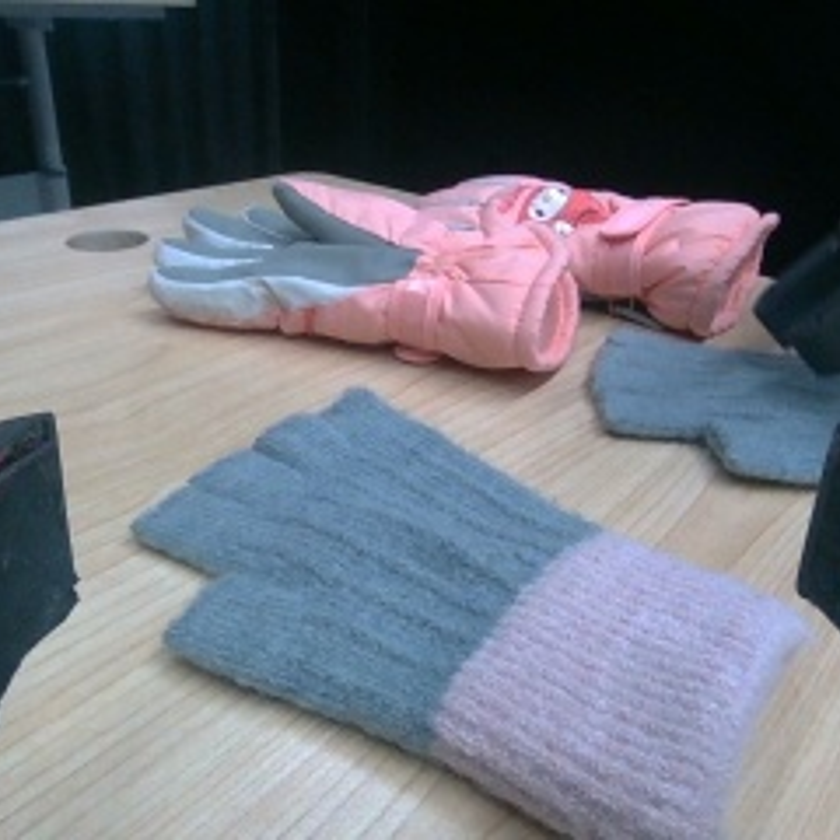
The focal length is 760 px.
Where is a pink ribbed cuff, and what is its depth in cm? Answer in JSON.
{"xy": [607, 691], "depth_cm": 14.8}
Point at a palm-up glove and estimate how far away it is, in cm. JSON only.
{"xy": [463, 295], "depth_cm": 29.5}
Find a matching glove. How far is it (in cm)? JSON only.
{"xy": [421, 603], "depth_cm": 17.8}
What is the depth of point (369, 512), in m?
0.208
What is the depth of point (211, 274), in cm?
34.4
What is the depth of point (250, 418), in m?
0.278
